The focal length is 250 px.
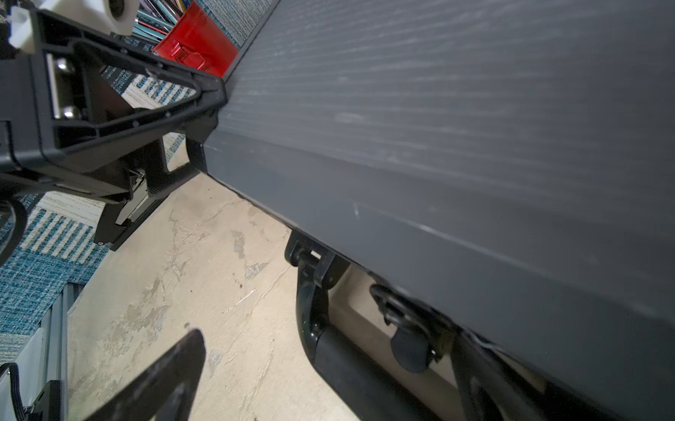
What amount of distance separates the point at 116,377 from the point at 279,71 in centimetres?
33.5

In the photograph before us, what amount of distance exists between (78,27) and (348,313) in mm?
199

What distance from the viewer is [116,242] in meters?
0.41

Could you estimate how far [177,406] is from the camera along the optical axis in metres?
0.08

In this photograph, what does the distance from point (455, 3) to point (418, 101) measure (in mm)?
36

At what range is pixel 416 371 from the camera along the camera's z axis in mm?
116

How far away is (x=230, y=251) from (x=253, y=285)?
5.6cm

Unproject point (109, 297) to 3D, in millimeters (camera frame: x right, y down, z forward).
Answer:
(-324, 115, 354)

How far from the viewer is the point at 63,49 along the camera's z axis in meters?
0.11

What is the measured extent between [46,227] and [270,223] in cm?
49.4

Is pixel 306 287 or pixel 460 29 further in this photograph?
pixel 306 287

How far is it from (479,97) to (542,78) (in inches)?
0.47

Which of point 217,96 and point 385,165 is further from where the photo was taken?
point 217,96

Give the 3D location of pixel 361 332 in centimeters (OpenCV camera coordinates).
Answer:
(1.4, 6.8, 15.4)

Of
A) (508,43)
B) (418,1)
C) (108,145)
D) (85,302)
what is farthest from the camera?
(85,302)

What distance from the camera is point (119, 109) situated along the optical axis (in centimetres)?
13.7

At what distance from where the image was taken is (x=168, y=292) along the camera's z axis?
0.918ft

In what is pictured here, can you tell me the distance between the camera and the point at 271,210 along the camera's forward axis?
103 mm

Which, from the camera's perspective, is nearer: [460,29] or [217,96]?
[460,29]

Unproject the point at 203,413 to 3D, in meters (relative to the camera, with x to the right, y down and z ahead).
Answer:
(-0.099, 0.139, 0.187)

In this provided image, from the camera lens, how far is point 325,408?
147 millimetres

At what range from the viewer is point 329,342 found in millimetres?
141

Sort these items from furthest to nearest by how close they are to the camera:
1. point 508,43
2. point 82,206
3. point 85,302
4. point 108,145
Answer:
1. point 82,206
2. point 85,302
3. point 108,145
4. point 508,43
